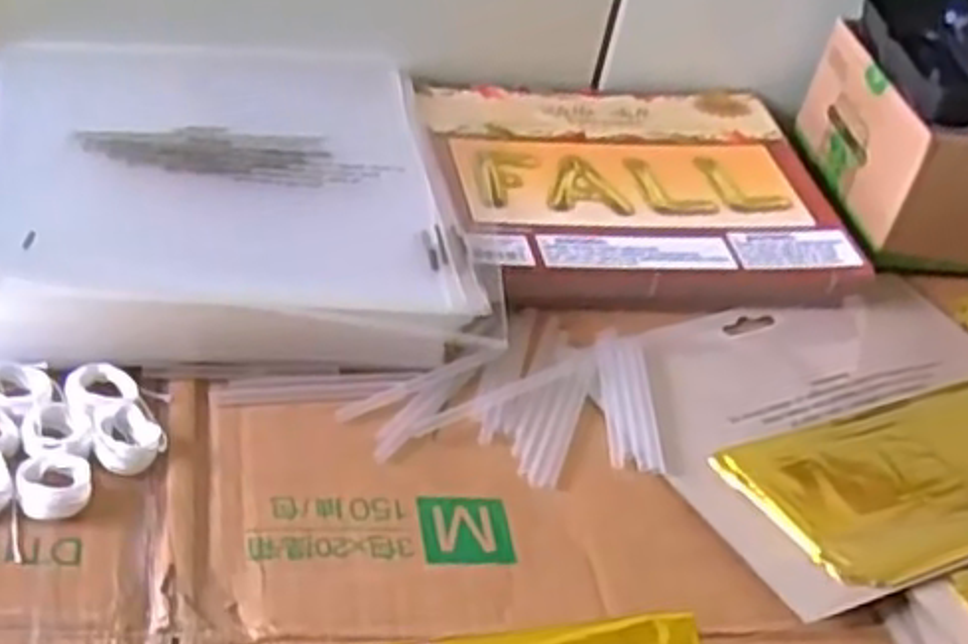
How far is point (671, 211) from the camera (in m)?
0.567
